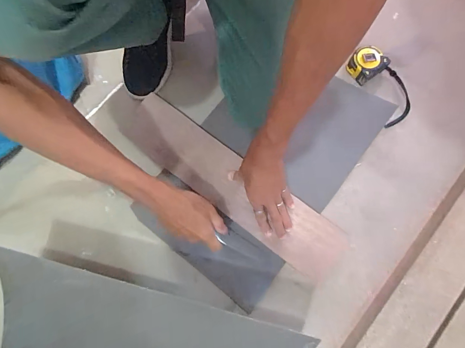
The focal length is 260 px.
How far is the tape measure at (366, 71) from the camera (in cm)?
53.6
